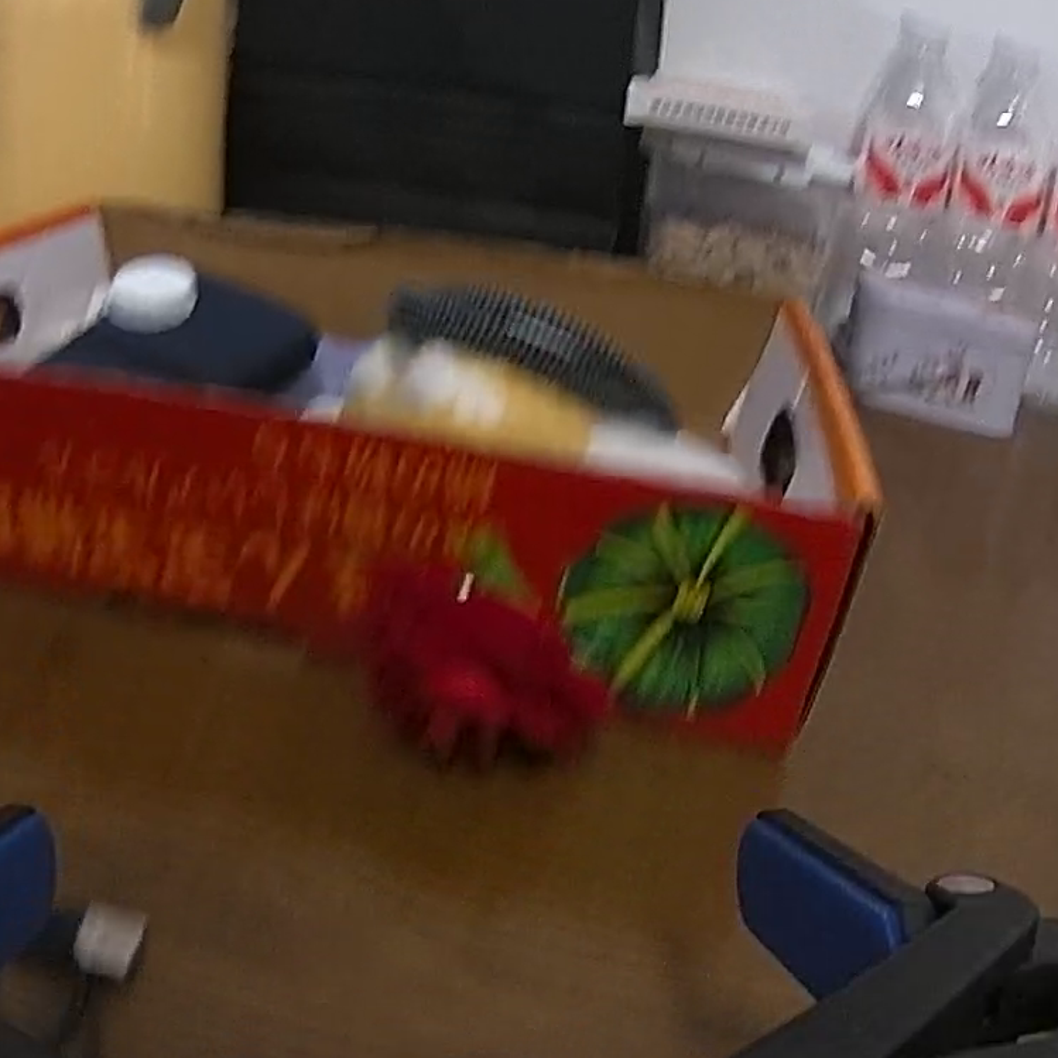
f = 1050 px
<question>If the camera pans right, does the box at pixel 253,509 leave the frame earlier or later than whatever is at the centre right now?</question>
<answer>Earlier.</answer>
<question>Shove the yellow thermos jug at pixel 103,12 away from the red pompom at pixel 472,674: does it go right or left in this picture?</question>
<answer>Left.</answer>
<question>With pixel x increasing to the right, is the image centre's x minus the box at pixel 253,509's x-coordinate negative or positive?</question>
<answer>Positive.</answer>
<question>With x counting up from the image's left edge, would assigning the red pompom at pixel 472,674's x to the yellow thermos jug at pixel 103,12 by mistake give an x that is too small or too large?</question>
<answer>Too large.</answer>
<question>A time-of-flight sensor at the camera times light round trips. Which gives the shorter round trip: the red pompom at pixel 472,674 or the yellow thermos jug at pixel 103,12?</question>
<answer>The red pompom.</answer>
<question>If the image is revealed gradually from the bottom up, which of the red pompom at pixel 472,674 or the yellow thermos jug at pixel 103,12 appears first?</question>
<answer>The red pompom.</answer>
